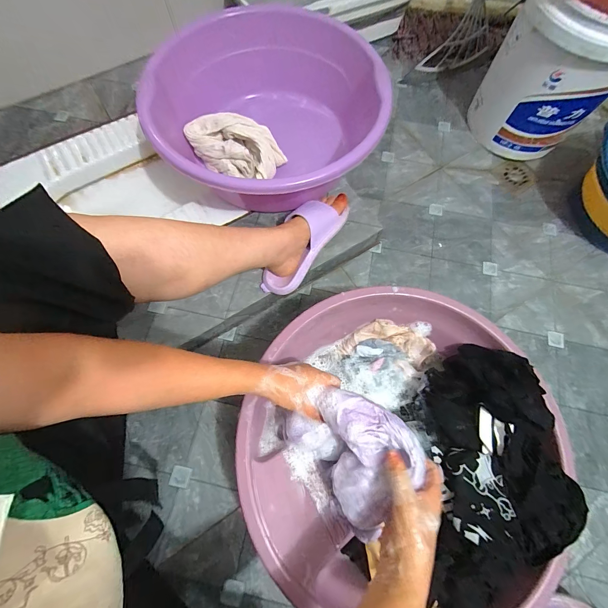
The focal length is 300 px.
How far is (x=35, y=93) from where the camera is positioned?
2.684ft

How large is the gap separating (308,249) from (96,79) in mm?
775

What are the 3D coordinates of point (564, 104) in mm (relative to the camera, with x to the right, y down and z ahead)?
(579, -444, 661)

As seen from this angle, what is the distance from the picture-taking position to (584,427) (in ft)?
1.996

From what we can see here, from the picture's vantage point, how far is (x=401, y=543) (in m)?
0.325

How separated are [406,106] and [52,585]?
3.680ft

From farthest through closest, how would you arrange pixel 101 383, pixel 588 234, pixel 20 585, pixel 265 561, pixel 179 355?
pixel 588 234 > pixel 265 561 > pixel 179 355 > pixel 101 383 > pixel 20 585

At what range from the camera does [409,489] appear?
352 mm

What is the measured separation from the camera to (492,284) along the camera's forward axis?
0.709 metres

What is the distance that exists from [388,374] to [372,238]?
1.004 feet

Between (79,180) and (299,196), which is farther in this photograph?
(79,180)

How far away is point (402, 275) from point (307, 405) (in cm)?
42.3

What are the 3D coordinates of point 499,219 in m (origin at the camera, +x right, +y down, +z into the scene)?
(0.497, -0.216, 0.763)

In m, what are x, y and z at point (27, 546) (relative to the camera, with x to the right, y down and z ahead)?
(-0.199, 0.175, 0.225)

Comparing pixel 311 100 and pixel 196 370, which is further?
pixel 311 100

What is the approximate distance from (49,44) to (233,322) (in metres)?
0.823

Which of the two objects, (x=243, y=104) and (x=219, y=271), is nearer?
(x=219, y=271)

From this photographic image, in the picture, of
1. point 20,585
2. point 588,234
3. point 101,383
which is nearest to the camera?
point 20,585

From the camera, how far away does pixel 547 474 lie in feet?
1.332

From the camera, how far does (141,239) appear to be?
1.192ft

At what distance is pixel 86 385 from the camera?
0.966ft

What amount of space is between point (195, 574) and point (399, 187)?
3.031 feet

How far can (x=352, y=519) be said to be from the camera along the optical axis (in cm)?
40.1
